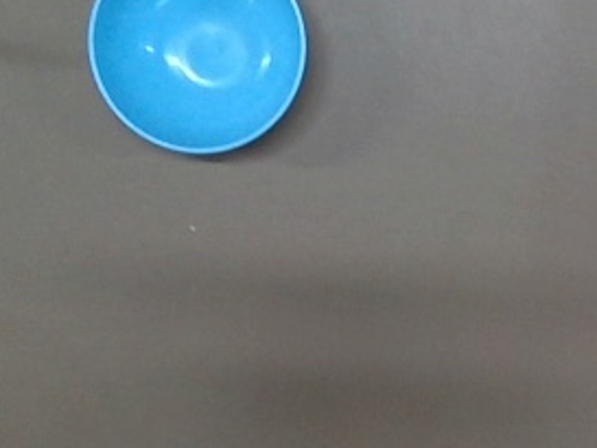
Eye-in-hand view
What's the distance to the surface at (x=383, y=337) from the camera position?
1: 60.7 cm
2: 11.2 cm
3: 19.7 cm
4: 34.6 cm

1: 60.7 cm

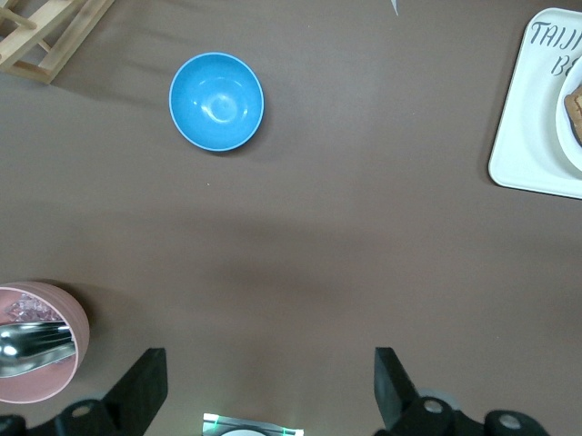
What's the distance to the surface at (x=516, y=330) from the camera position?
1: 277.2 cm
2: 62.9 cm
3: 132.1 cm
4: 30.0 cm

2: 62.9 cm

